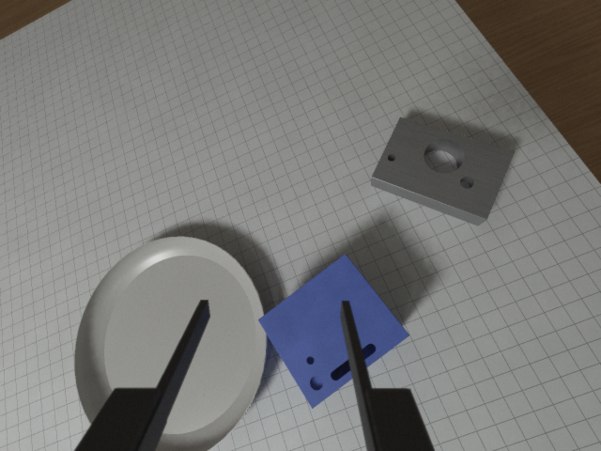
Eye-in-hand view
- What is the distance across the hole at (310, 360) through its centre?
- Roughly 7 millimetres
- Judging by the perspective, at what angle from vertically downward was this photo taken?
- Roughly 19°
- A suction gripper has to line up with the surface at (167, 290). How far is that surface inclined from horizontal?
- Roughly 0°
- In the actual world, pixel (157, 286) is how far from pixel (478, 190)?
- Roughly 416 millimetres
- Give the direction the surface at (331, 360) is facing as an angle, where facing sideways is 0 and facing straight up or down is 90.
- Roughly 90°
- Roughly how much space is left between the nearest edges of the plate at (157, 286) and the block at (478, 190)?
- Roughly 189 millimetres
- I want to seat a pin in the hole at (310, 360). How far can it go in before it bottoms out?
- Roughly 6 millimetres
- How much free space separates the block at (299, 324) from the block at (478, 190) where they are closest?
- Roughly 102 millimetres
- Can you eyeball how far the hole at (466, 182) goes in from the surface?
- Roughly 13 millimetres
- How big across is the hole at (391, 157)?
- Roughly 9 millimetres
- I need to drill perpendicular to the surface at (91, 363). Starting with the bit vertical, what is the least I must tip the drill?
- Roughly 40°
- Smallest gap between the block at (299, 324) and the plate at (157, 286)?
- Roughly 6 millimetres
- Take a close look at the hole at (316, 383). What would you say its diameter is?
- Roughly 12 millimetres
